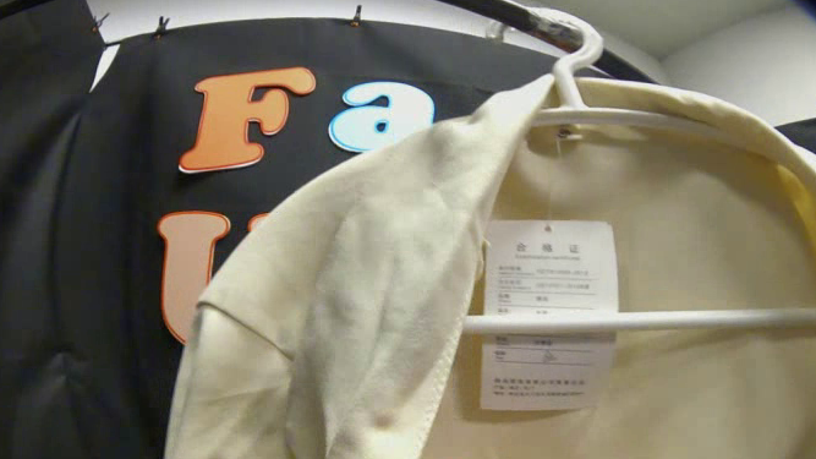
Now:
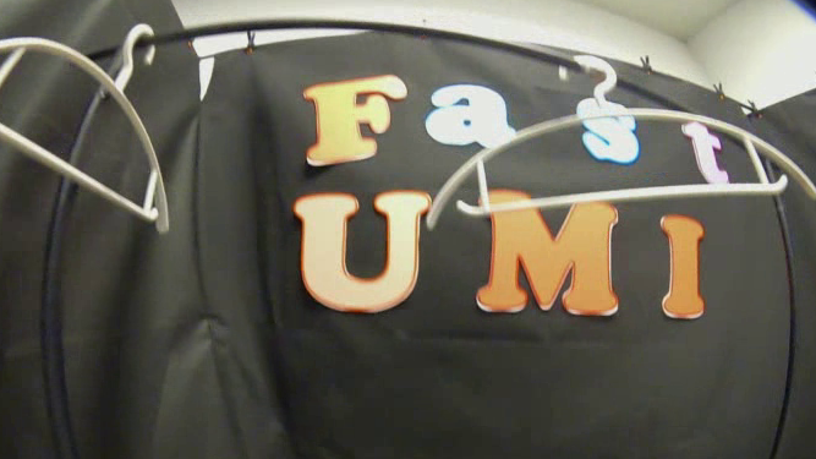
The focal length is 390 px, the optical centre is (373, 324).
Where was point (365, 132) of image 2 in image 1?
[253, 134]
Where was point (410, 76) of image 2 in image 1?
[324, 68]
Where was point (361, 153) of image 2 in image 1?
[243, 160]
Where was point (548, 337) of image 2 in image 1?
hidden
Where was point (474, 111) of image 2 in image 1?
[392, 113]
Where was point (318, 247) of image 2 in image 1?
[180, 274]
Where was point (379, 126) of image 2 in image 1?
[272, 127]
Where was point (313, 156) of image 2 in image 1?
[187, 161]
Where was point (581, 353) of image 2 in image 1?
hidden
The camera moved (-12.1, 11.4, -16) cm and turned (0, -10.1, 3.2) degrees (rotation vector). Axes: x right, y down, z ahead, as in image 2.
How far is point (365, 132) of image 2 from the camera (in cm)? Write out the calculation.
Match in image 1: (253, 134)
Lens distortion: too large to triangulate
Estimated depth ≈ 86.6 cm
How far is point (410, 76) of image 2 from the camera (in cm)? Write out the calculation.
Match in image 1: (324, 68)
Lens distortion: too large to triangulate
Estimated depth ≈ 86.6 cm
